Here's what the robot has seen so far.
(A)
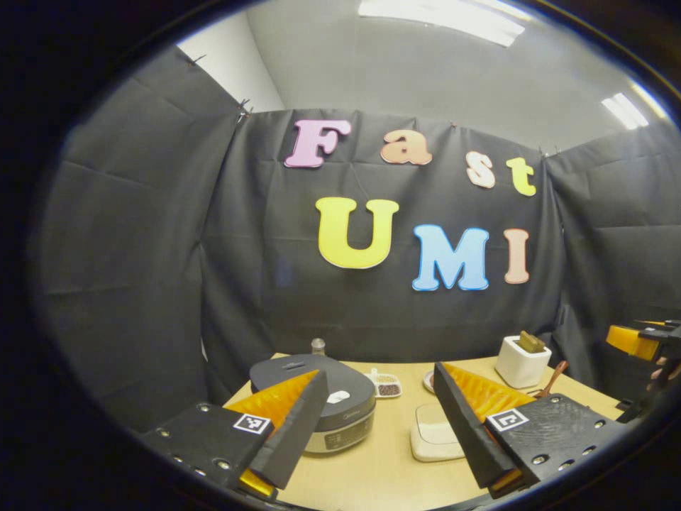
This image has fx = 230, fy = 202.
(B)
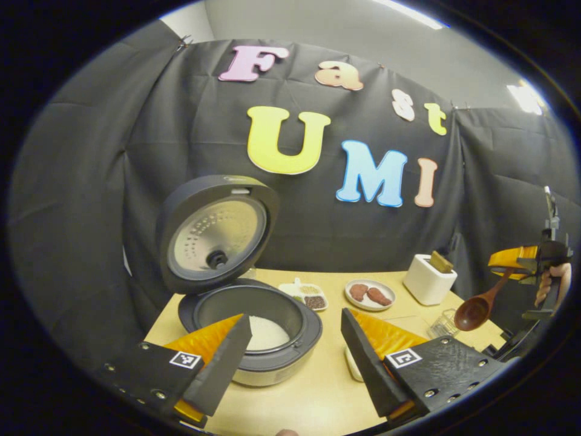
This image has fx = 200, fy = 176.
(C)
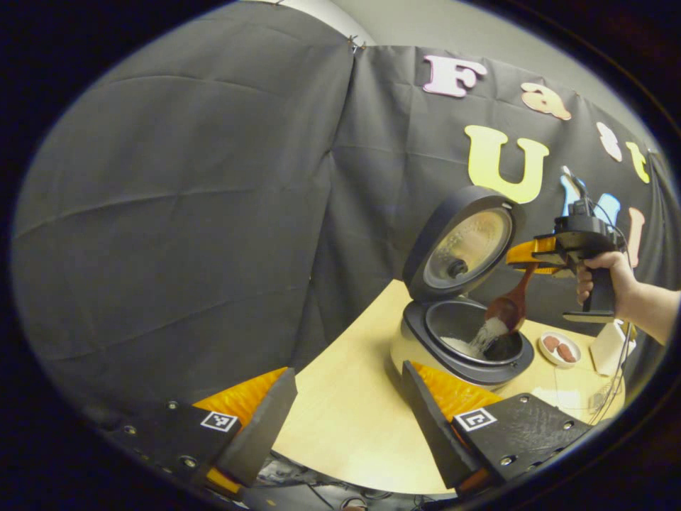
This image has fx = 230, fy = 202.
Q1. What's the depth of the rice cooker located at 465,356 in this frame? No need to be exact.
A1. 27 centimeters

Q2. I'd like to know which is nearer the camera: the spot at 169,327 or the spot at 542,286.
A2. the spot at 169,327

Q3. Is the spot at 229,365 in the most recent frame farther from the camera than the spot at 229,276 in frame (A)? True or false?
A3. false

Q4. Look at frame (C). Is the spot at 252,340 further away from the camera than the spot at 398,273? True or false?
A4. false

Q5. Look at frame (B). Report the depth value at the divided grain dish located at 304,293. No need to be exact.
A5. 65 centimeters

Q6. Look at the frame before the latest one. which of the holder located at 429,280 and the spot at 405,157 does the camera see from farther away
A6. the spot at 405,157

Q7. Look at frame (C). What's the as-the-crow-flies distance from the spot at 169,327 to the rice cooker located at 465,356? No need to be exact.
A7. 75 centimeters

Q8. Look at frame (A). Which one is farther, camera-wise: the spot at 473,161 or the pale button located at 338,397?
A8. the spot at 473,161

